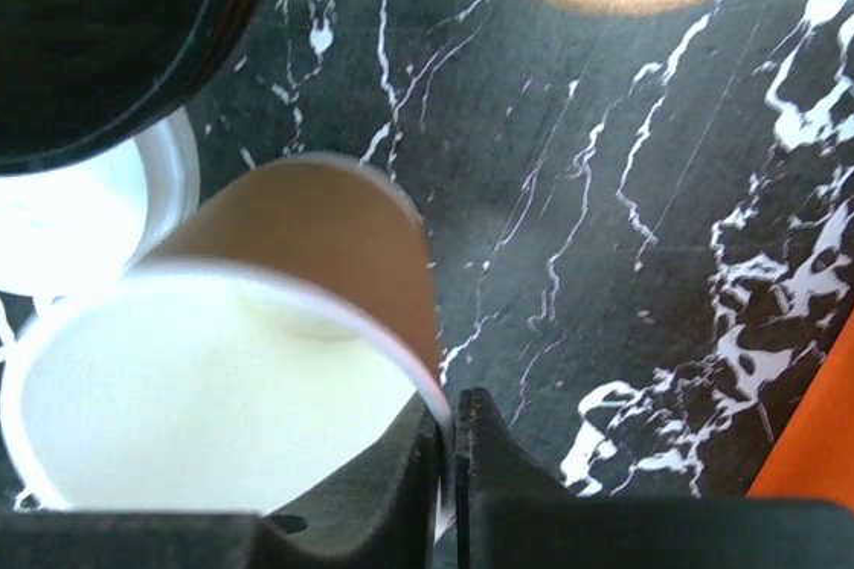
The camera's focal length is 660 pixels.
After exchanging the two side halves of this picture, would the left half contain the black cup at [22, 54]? No.
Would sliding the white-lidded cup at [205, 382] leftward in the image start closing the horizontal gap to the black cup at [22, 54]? Yes.
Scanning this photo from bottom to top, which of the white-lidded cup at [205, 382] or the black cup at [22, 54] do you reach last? The black cup.
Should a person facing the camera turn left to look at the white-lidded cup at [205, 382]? No.
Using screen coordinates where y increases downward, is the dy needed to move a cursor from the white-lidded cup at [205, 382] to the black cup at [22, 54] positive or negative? Negative.
